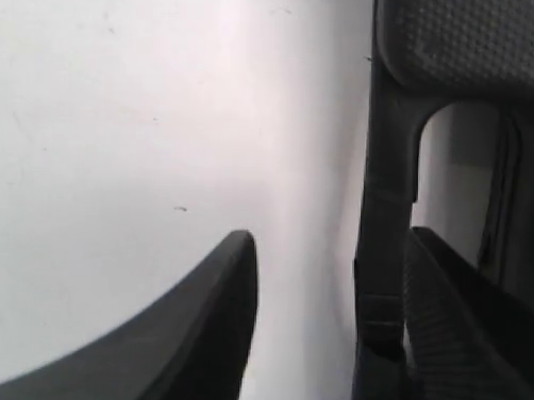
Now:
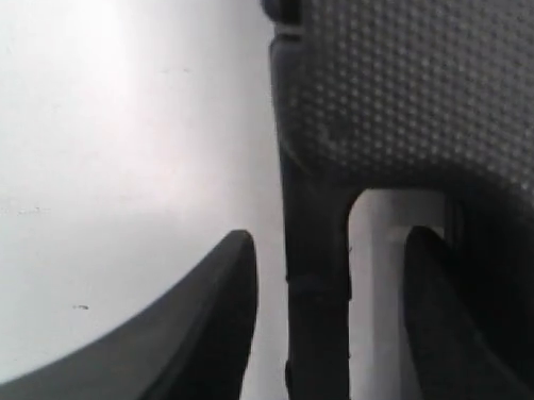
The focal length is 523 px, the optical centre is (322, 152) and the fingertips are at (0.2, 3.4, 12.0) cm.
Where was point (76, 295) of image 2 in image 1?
[177, 198]
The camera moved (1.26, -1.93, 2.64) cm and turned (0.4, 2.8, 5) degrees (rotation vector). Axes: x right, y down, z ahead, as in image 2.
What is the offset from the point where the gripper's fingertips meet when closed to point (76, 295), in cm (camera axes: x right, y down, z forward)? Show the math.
Same point in image 1: (177, 198)
Lens distortion: small
Without the rotation = (177, 198) rotated by (-0.4, -2.8, -5) degrees = (154, 216)
Shift in y = 216 − 295 = -79 px
Pixels from centre = 216 − 152 = 64 px
Depth = (focal length × move down − pixels from centre × move ahead) ÷ shift = (523 × (-1.93) − 64 × 2.64) ÷ (-79) = (-1009.39 − 168.96) ÷ (-79) = -1178.35 ÷ (-79) = 14.9 cm
Right of the camera = (x − centre x) × depth ÷ focal length = (76 − 322) × 14.9 ÷ 523 = -7.0 cm
Down from the camera = (y − centre y) × depth ÷ focal length = (295 − 152) × 14.9 ÷ 523 = 4.1 cm
Offset = (right, down, depth) − fingertips = (-7.0, 4.1, 14.9) − (0.2, 3.4, 12.0) = (-7.2, 0.7, 2.9) cm
Between the fingers? no
